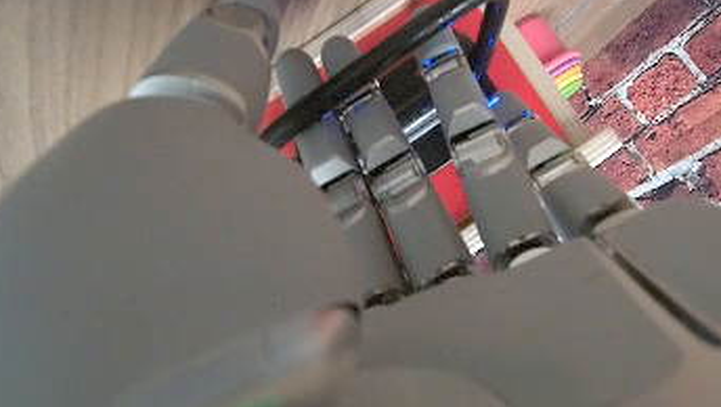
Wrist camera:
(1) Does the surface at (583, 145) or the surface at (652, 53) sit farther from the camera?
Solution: The surface at (652, 53) is the more distant one.
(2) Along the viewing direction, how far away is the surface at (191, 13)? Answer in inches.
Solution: The camera is 6.1 inches from the surface at (191, 13).
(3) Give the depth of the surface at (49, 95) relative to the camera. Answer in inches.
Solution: Maybe 6.1 inches.
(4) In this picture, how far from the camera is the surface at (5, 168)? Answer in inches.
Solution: The surface at (5, 168) sits about 6.9 inches away.
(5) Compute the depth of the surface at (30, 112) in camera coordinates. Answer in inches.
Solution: Maybe 6.2 inches.
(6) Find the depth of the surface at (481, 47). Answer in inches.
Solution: It's about 6.4 inches away.
